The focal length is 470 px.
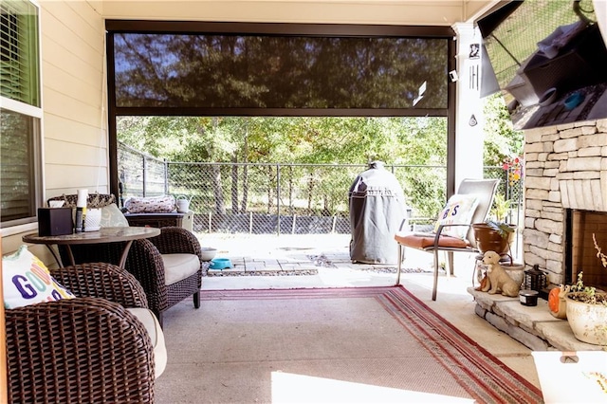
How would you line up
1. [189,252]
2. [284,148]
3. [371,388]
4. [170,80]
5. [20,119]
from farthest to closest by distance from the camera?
[284,148] → [170,80] → [189,252] → [20,119] → [371,388]

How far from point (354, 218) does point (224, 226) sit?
375cm

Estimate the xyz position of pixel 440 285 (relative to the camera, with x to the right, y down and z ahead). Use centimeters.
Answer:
(125, 76, 431)

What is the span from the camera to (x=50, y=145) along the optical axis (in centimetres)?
343

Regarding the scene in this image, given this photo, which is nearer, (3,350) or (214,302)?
(3,350)

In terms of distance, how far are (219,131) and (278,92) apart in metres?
5.55

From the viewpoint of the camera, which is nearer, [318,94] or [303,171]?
[318,94]

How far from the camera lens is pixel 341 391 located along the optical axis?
219 cm

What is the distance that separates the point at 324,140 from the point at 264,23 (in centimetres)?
587

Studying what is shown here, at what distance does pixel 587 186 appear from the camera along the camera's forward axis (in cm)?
270

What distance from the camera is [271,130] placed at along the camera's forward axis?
10477 mm

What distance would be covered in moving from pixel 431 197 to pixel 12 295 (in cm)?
819

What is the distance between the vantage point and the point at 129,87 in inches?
189

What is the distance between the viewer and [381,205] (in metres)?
5.32

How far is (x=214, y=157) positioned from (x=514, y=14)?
25.9 ft

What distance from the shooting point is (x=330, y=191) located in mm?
8836

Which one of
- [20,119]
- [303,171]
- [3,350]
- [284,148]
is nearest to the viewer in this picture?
[3,350]

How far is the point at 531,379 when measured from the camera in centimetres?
229

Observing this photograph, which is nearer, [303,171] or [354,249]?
[354,249]

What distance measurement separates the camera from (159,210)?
488cm

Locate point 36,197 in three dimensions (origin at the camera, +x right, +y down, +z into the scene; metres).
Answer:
(-1.81, -0.03, 3.22)

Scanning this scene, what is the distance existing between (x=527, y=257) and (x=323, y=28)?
117 inches

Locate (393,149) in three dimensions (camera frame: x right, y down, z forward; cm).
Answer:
(196, -115, 1038)
